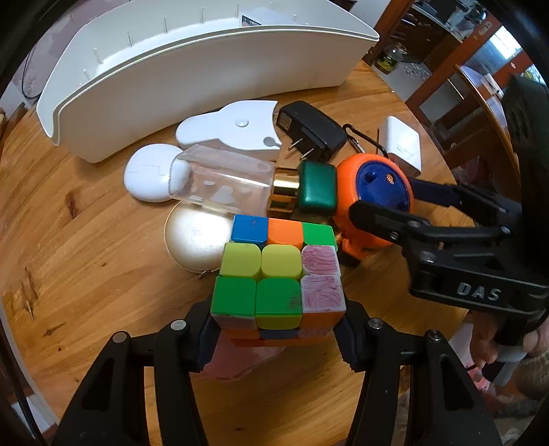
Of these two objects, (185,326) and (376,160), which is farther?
(376,160)

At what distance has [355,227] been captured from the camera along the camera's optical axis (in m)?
0.12

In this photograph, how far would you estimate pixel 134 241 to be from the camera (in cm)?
14.1

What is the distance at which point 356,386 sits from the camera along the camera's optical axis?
147 millimetres

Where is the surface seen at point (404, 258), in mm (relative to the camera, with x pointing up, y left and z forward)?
(-29, -127, 179)

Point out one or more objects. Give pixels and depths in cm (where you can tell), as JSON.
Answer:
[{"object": "large white bin", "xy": [206, 69], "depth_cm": 11.3}, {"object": "clear bottle", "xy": [223, 182]}, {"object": "gold compact", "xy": [196, 240], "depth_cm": 14.1}, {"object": "multicoloured puzzle cube", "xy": [278, 278], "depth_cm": 8.7}, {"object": "white gadget", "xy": [233, 130], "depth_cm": 15.2}, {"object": "round wooden table", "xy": [86, 257]}]

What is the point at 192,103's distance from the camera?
144 mm

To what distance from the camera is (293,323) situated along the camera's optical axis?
84mm

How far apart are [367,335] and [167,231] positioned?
0.470 ft

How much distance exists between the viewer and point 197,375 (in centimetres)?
12.8

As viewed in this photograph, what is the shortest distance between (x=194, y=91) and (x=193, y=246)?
0.12 metres

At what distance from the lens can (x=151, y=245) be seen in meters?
0.14

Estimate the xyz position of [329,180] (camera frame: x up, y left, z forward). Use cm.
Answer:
(3.1, -3.4, 12.6)

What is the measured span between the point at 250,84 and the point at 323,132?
78 mm

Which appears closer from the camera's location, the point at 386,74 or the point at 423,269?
the point at 423,269

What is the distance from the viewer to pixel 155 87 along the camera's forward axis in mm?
105

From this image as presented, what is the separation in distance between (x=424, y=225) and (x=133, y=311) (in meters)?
0.20

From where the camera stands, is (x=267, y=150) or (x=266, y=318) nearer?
(x=266, y=318)
